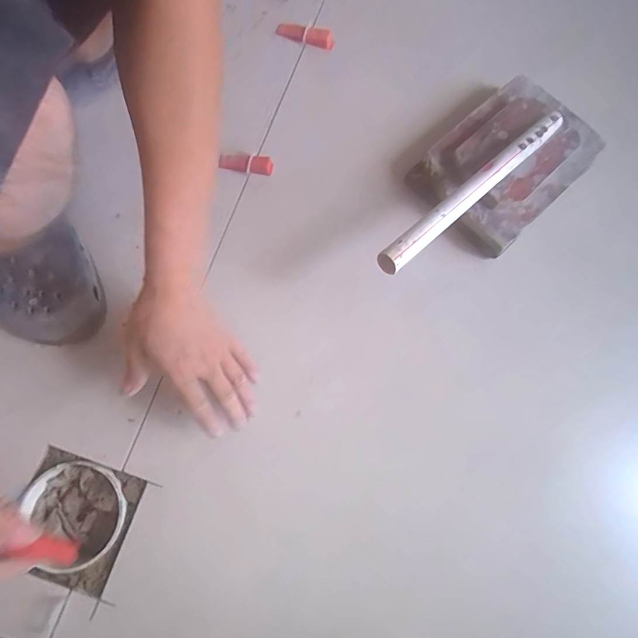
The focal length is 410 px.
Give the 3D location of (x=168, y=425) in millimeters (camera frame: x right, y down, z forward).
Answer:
(-176, 124, 484)

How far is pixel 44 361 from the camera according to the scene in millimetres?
497

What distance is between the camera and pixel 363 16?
827 mm

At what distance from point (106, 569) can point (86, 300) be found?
293 millimetres

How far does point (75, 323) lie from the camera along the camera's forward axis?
46.6 centimetres

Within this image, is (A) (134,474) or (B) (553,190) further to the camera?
(B) (553,190)

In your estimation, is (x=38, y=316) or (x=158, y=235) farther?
(x=38, y=316)

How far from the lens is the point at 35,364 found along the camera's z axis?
1.618ft

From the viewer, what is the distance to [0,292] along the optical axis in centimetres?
46.1

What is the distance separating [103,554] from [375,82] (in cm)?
89.8

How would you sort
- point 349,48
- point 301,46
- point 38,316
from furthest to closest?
point 349,48 → point 301,46 → point 38,316

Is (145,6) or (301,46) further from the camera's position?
(301,46)

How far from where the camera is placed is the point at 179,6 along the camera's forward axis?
0.280 metres

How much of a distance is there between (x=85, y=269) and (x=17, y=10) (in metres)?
0.378

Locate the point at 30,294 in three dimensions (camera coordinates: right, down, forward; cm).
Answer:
(-31.8, -2.7, 45.6)

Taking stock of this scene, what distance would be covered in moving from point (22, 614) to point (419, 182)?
0.657m

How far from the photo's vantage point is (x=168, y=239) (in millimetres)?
347

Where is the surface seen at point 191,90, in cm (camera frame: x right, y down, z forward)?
(-9.5, -17.0, 30.8)

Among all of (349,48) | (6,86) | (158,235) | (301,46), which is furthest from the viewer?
(349,48)

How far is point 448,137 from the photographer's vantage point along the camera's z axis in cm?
53.9

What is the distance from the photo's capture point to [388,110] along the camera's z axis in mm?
821

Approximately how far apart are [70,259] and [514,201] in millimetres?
526

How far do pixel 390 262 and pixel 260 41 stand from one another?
0.444 metres
